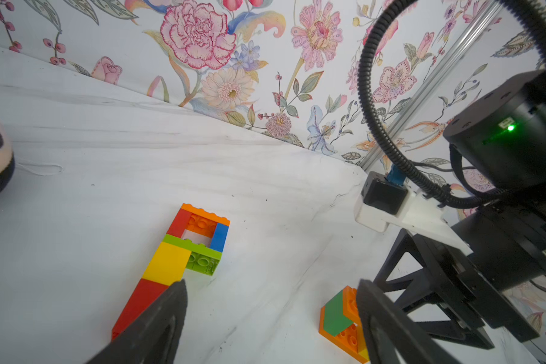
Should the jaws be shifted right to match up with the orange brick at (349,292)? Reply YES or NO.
YES
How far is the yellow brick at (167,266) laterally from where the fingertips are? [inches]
3.9 in to the left, roughly.
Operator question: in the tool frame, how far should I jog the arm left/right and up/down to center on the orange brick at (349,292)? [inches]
Move the gripper 3.4 in to the right and 5.0 in down.
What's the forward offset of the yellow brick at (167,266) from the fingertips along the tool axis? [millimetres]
Approx. 74 mm.
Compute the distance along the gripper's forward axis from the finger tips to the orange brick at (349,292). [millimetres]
90 mm from the fingertips.
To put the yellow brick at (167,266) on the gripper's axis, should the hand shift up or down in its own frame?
It's down.
